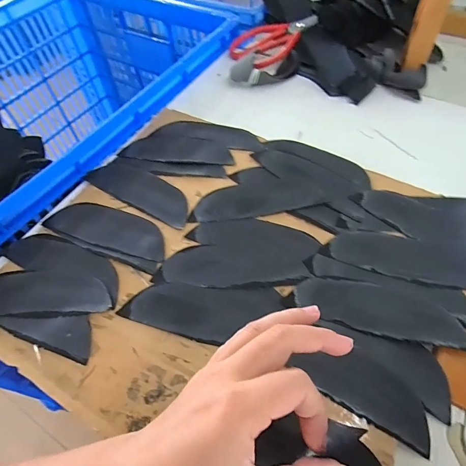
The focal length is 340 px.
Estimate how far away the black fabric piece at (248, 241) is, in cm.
35.6
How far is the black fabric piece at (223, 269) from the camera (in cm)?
33.9
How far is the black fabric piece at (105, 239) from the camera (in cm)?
37.4
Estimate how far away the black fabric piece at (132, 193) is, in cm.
40.1
